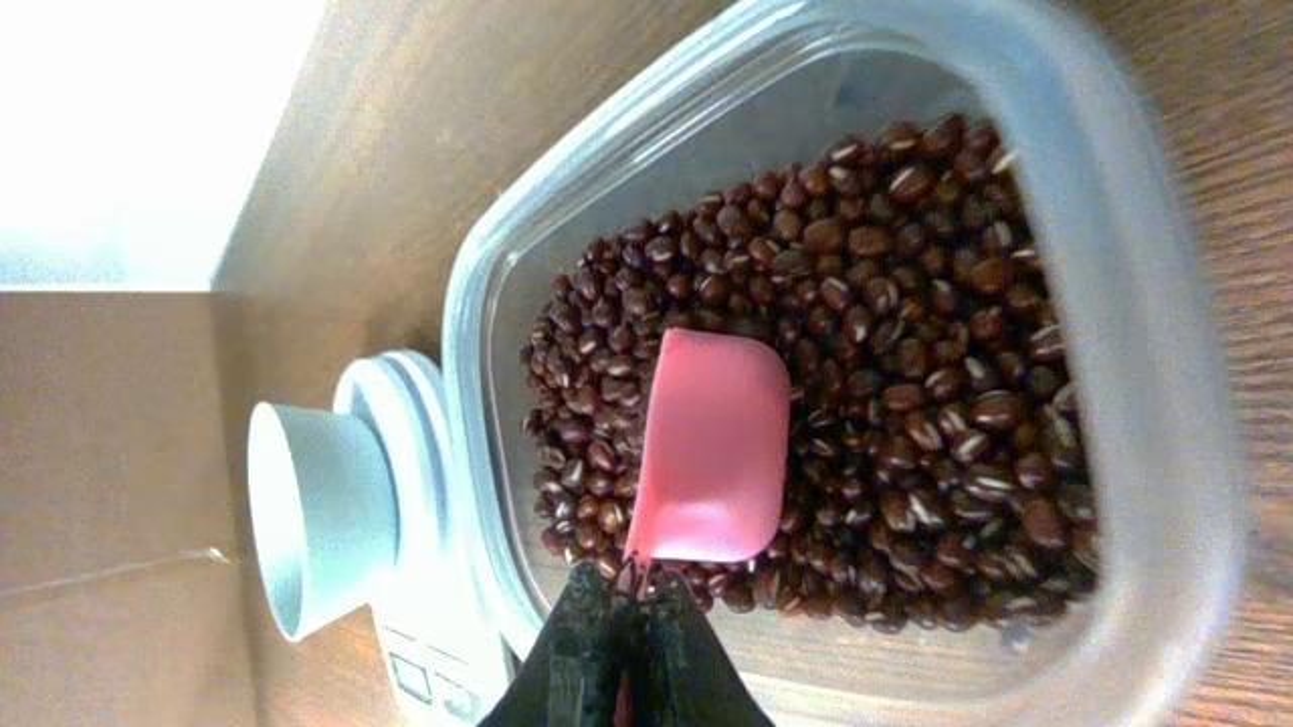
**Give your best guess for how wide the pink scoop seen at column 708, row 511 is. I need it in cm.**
About 2.6 centimetres

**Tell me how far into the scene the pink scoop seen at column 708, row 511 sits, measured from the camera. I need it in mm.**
About 114 millimetres

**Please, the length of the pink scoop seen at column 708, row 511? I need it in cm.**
About 4.1 centimetres

